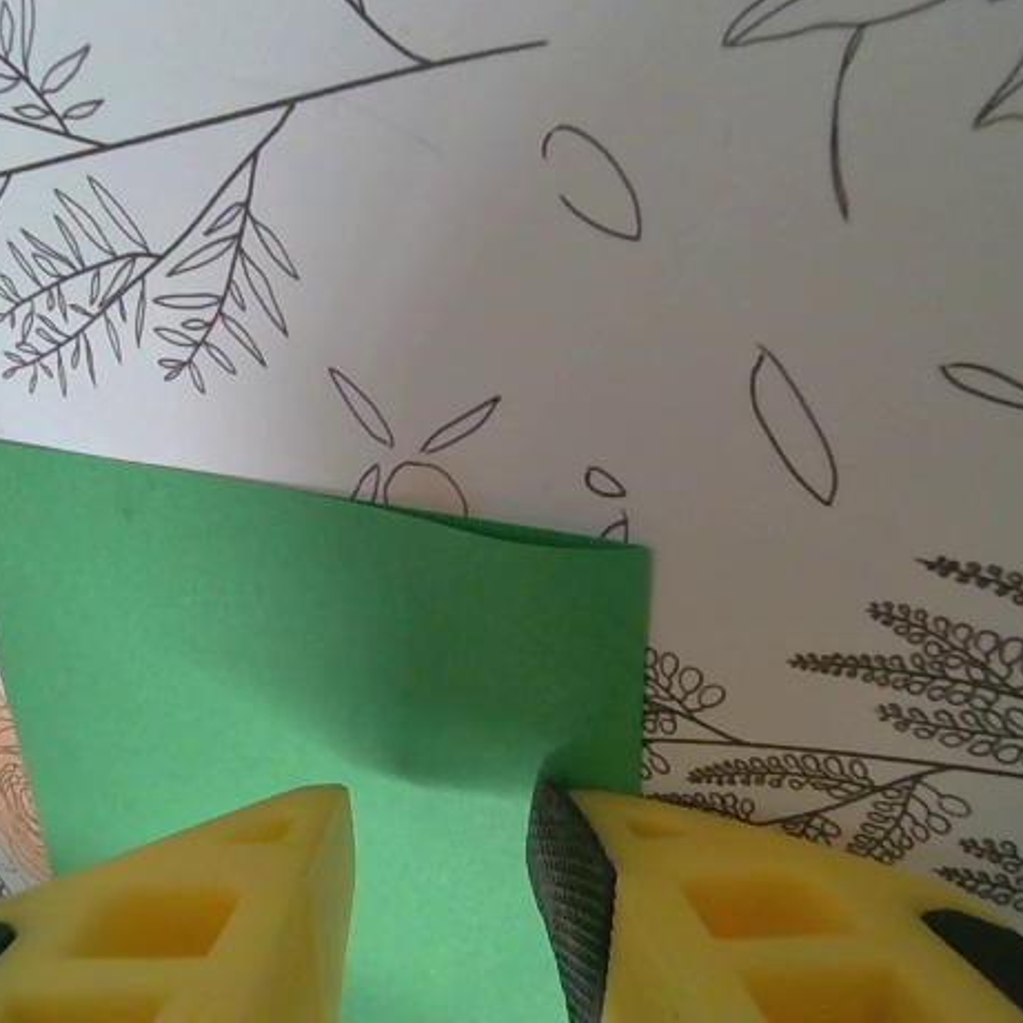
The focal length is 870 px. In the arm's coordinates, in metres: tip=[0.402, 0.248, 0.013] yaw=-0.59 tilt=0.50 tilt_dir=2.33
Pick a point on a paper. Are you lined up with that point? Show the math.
Paper: pixel (294, 624)
Going straight down, the gripper lands at: (474, 808)
Error right in the picture ≈ -0.023 m
Error up in the picture ≈ 0.017 m
Picture right, in the arm's axes = (cos(yaw), sin(yaw)) = (cos(-0.59), sin(-0.59)) = (0.831, -0.556)
Picture up, in the arm's axes = (-sin(yaw), cos(yaw)) = (0.556, 0.831)
Move = error right · picture right + error up · picture up = -0.023 · (0.831, -0.556) + 0.017 · (0.556, 0.831) = (-0.010, 0.027) m
Goal = tip + move = (0.402, 0.248) + (-0.010, 0.027) = (0.392, 0.275) m
Distance to move = √((-0.010)² + 0.027²) = 0.029 m
Lined up (within 0.02 m)? 0.029 ≥ 0.02, so no
